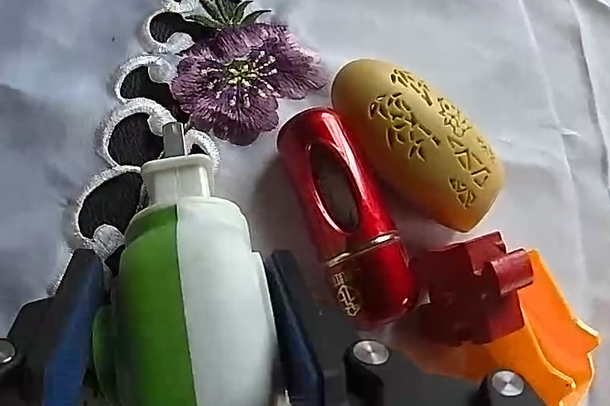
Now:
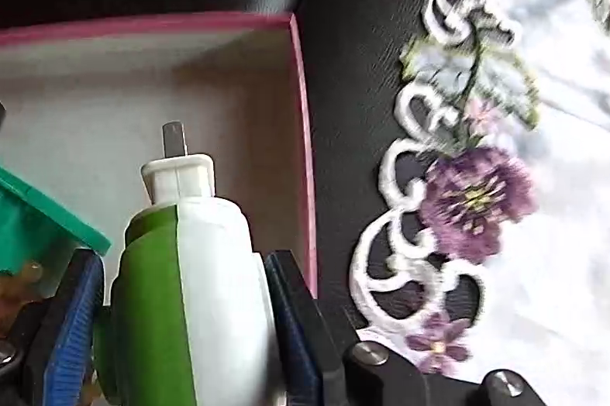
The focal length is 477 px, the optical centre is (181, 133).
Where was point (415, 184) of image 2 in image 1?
out of view
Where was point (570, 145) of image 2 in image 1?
out of view
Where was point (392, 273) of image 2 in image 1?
out of view
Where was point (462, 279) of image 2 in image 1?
out of view
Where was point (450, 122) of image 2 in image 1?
out of view
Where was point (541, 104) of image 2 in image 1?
out of view
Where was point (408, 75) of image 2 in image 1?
out of view
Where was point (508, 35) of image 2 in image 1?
out of view
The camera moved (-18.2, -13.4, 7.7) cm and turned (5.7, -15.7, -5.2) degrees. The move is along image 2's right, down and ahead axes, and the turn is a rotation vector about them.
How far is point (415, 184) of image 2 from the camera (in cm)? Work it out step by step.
Match in image 1: out of view, so can't triangulate
Estimated depth: about 17.9 cm
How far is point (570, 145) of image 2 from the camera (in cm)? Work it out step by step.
Match in image 1: out of view, so can't triangulate
Estimated depth: about 17.6 cm
